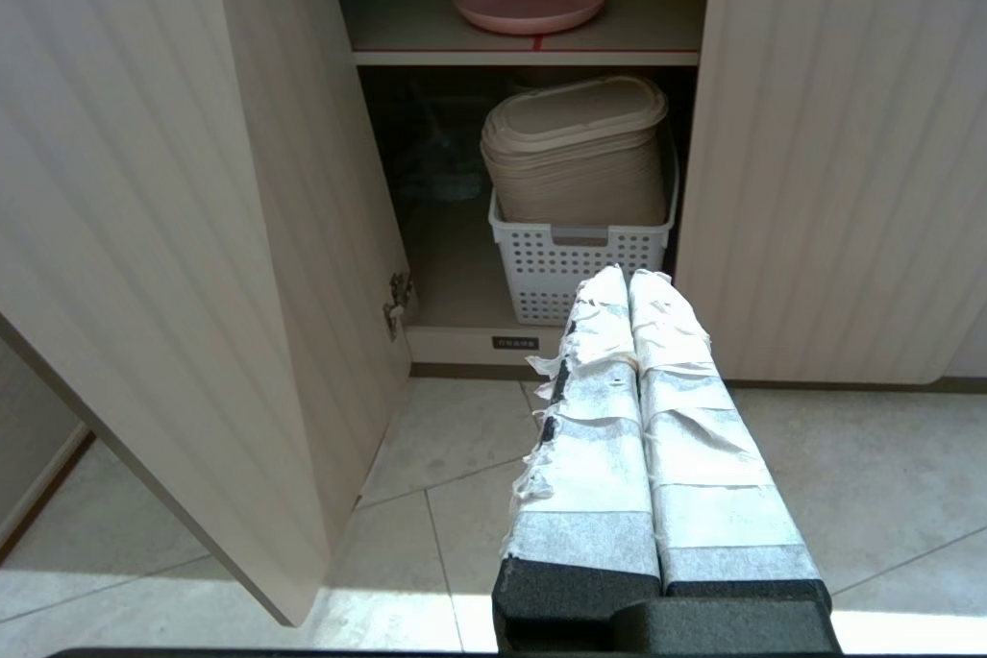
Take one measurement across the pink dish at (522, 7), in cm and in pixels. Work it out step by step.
Actual size: about 18.2 cm
Edges: (455, 7), (604, 7)
Apparent size = 604 - 455 = 149 px
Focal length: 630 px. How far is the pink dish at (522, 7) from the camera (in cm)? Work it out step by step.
Depth = focal length * actual size / apparent size = 630 * 18.2 / 149 = 77.0 cm
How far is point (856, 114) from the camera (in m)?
0.632
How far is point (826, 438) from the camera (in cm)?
90.2
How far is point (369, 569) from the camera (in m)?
0.784
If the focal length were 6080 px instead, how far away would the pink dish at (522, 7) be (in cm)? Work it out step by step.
Depth = focal length * actual size / apparent size = 6080 * 18.2 / 149 = 742.7 cm
